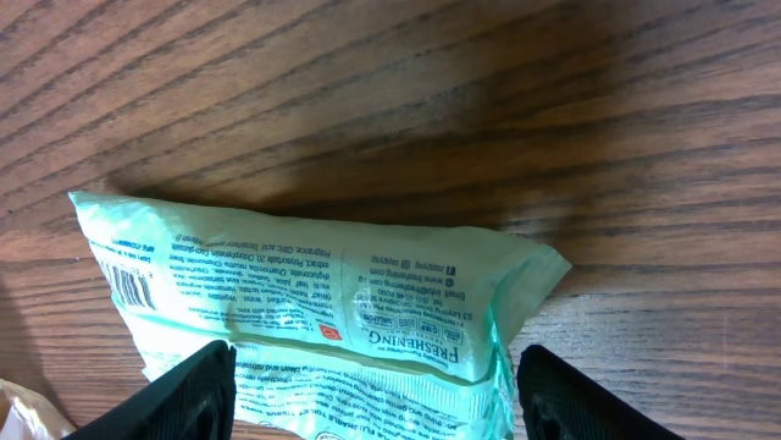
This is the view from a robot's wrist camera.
Question: Is the gripper more to the left than the barcode @ <128, 282> is?
Answer: no

Question: How much more must the gripper move forward for its fingers to be level with the barcode @ <128, 282>? Use inches. Digits only.
Answer: 0.8

Question: Compute the up-down displacement of the barcode @ <128, 282> from the gripper's pointing axis in the tool frame. Use inches.
Answer: up by 0.3

